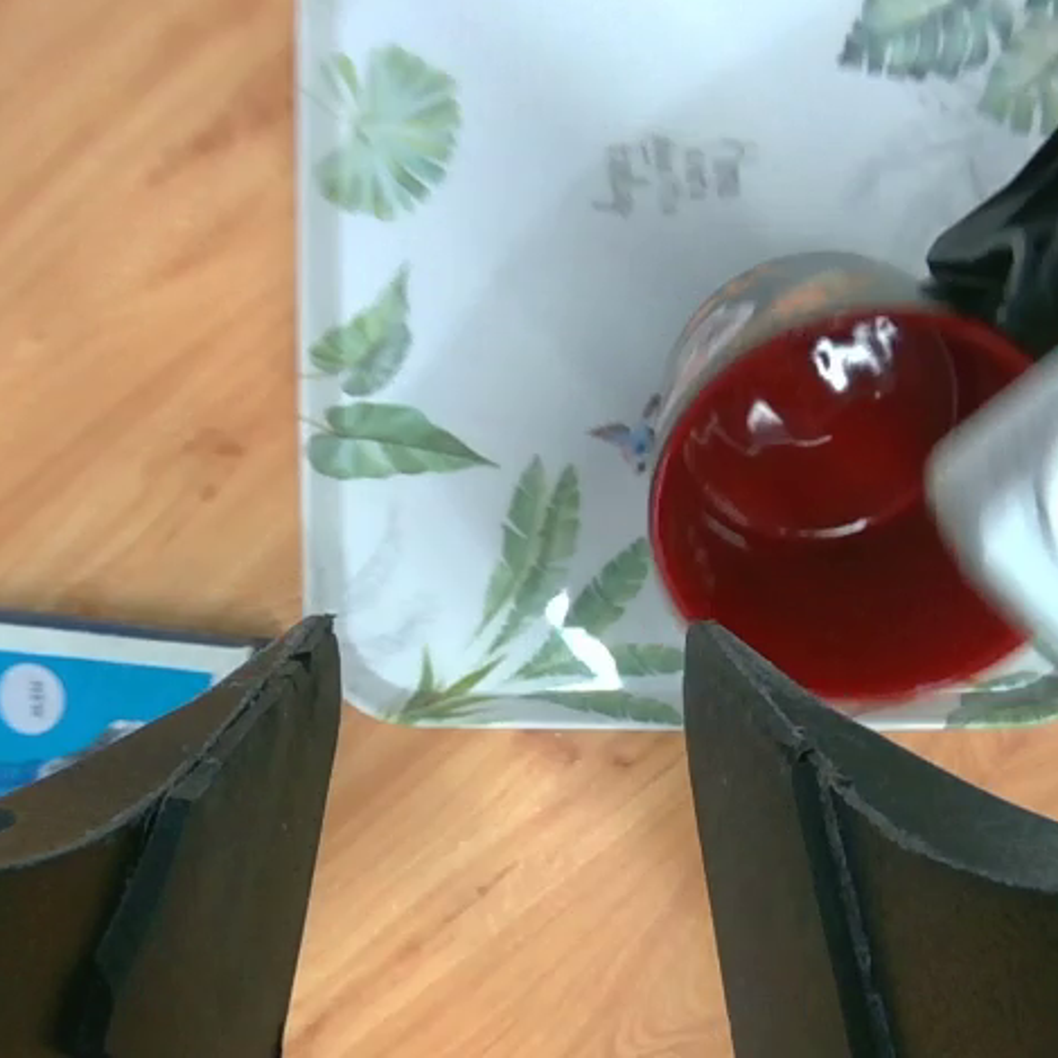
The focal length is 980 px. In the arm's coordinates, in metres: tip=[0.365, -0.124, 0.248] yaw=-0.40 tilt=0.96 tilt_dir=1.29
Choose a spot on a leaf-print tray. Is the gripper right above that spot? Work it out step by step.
Leaf-print tray: at (589, 138)
Where the gripper would land: (608, 604)
Gap right in the image ≈ -0.008 m
Gap up in the image ≈ 0.183 m
Image right, in the arm's axes = (cos(yaw), sin(yaw)) = (cos(-0.40), sin(-0.40)) = (0.921, -0.389)
Image up, in the arm's axes = (-sin(yaw), cos(yaw)) = (0.389, 0.921)
Move = gap right × image right + gap up × image up = -0.008 × (0.921, -0.389) + 0.183 × (0.389, 0.921) = (0.064, 0.172) m
New position = tip + move = (0.365, -0.124) + (0.064, 0.172) = (0.429, 0.048) m
Distance to move = √(0.064² + 0.172²) = 0.184 m
Lined up (within 0.02 m)? 0.184 ≥ 0.02, so no
